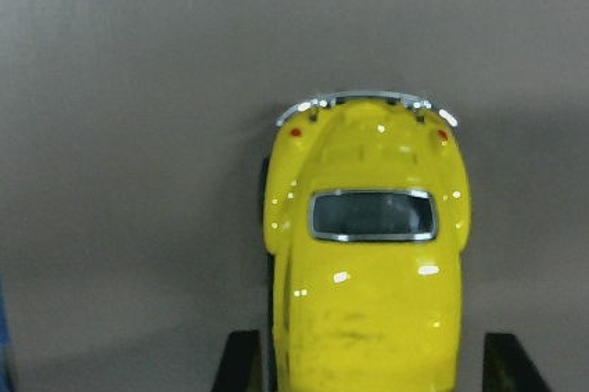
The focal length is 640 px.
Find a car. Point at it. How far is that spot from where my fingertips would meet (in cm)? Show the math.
Where the fingertips would meet: at (369, 368), depth ≈ 16.0 cm
Car: at (366, 190), depth ≈ 13.3 cm
Ahead = object depth - fingertip depth = 13.3 - 16.0 = -2.7 cm
Right of the fingertips ≈ -0.3 cm
Down from the fingertips ≈ -4.7 cm
Distance = sqrt(ahead^2 + right^2 + down^2) = sqrt((-2.7)^2 + (-0.3)^2 + (-4.7)^2) = 5.4 cm
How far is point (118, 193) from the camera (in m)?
0.163
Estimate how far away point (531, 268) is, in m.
0.168
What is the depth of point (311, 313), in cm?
12.9
